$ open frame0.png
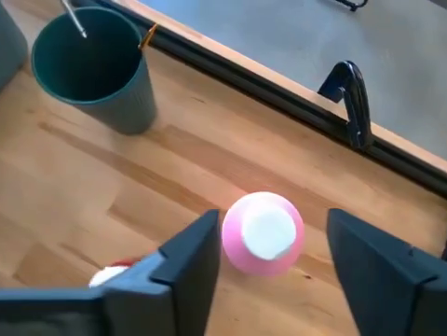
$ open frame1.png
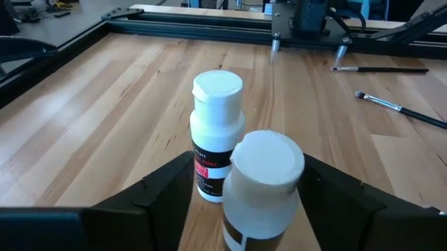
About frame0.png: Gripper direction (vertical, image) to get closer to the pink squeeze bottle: down.
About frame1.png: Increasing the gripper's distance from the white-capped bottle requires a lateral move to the right.
